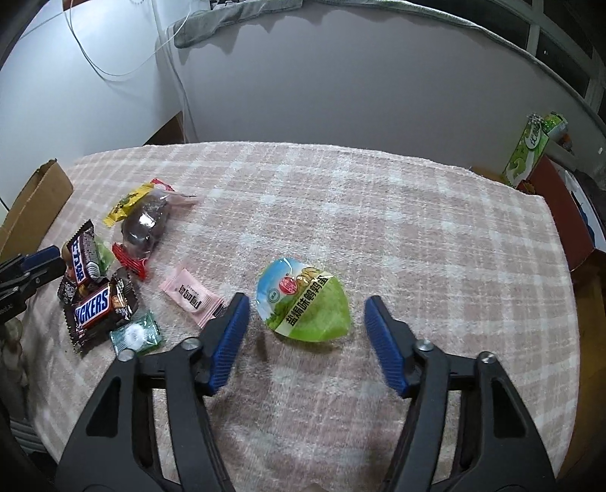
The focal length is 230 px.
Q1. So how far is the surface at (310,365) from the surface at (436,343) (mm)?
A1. 72

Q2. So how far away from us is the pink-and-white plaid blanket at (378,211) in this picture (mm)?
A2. 162

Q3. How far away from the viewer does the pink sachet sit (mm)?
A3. 125

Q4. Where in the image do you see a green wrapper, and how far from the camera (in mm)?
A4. (135,334), 110 mm

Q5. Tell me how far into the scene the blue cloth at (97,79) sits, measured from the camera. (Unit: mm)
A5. Not in view.

